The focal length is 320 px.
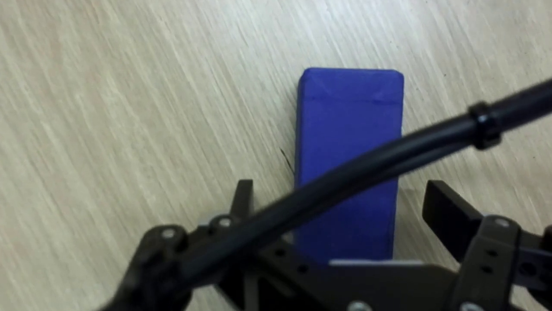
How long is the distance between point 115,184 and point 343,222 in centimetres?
13.2

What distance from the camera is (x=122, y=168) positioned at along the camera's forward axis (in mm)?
184

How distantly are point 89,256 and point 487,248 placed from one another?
8.02 inches

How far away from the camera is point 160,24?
175mm

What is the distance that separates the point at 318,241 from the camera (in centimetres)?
15.4

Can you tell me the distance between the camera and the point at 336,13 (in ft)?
0.57

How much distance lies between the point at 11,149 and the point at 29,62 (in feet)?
0.17

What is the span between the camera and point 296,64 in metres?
0.18

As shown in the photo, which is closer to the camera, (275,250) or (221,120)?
(275,250)

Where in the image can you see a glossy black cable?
(409, 151)

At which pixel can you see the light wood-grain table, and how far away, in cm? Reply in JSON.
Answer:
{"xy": [130, 130], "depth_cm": 18.2}

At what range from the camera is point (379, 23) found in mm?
173

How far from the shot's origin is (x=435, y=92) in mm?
176

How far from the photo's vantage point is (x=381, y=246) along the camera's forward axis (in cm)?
15.4

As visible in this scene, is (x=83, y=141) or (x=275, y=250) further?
(x=83, y=141)

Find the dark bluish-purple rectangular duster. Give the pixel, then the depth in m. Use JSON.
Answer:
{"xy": [351, 116], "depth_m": 0.152}

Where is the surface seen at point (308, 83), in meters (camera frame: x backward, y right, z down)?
(-0.151, 0.014, -0.035)

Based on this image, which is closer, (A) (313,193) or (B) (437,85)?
(A) (313,193)

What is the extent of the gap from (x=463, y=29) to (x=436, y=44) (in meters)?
0.02

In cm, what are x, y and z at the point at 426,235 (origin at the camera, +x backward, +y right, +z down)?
(-18.5, 8.6, 4.6)
